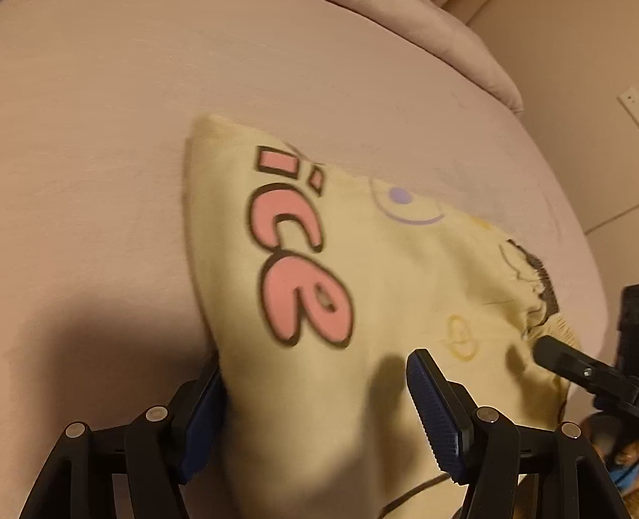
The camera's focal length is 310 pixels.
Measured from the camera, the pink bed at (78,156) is 10.2 cm away.
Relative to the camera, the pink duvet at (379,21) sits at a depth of 43.7 cm.
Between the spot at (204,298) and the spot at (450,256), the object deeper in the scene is the spot at (450,256).
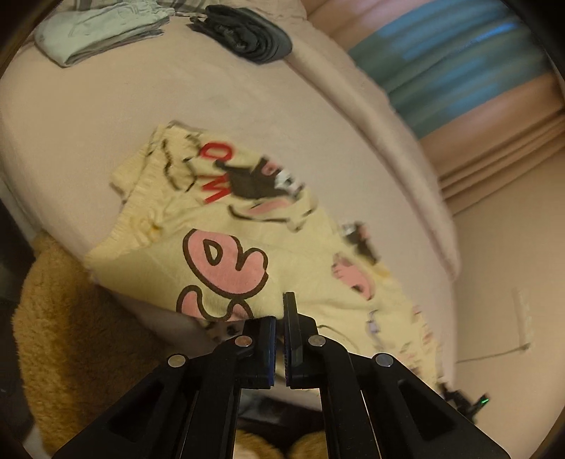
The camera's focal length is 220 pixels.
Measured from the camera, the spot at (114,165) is 13.2 cm away.
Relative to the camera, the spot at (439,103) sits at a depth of 89.8 cm.
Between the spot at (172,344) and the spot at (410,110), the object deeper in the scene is the spot at (410,110).
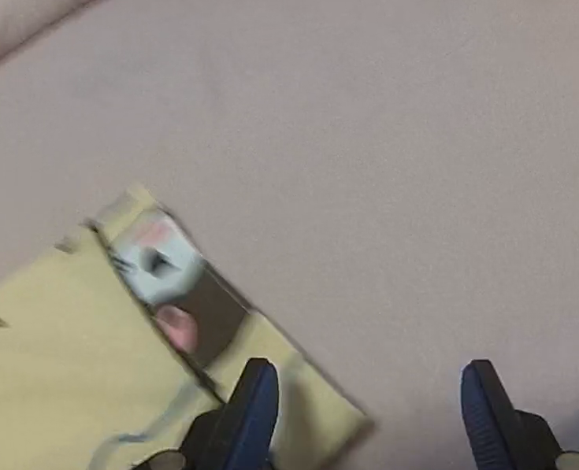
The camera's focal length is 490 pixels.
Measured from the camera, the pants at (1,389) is 16.9 cm away.
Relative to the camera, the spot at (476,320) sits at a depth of 14.5 cm.
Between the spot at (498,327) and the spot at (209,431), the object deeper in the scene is the spot at (498,327).
